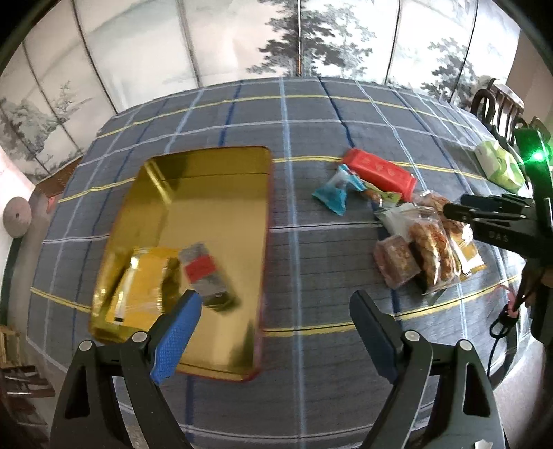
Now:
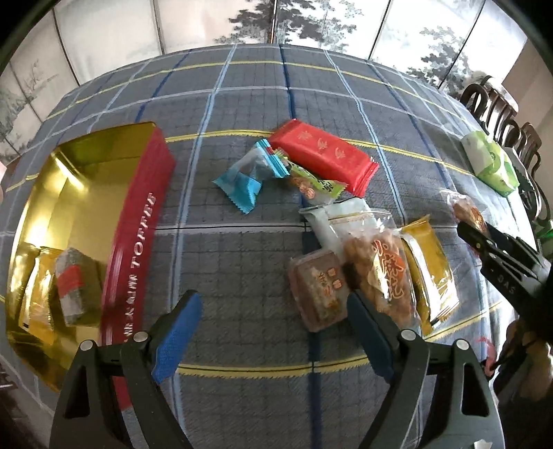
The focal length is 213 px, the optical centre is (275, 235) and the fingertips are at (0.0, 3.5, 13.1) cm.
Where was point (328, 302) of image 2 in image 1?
[403, 265]
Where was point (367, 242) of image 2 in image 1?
[423, 225]
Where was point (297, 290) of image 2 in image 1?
[383, 261]
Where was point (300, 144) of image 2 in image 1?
[365, 167]
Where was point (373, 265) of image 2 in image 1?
[428, 238]
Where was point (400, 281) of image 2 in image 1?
[444, 249]
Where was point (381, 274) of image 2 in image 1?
[433, 244]
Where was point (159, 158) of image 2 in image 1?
[272, 175]
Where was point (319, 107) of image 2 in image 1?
[369, 137]
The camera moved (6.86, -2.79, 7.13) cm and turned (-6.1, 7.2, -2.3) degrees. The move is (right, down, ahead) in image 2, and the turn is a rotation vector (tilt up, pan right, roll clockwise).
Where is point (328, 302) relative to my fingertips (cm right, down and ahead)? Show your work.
Same point in image 1: (403, 265)
Lens distortion: too large to triangulate
Depth by eye ≈ 12.8 cm
Right of the camera ≈ 3.3 cm
Down from the camera ≈ 4.3 cm
Offset = (right, down, depth) - fingertips = (3.3, 4.3, 12.8) - (0.0, 3.5, 13.1) = (3.3, 0.8, -0.3) cm
Would closing now pinch that exact spot? maybe
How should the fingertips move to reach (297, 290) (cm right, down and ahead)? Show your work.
Same point in image 1: (383, 261)
Lens distortion: too large to triangulate
Depth by eye ≈ 13.7 cm
Right of the camera ≈ 1.4 cm
Down from the camera ≈ 3.7 cm
Offset = (right, down, depth) - fingertips = (1.4, 3.7, 13.7) - (0.0, 3.5, 13.1) = (1.4, 0.2, 0.6) cm
Would closing now pinch that exact spot? maybe
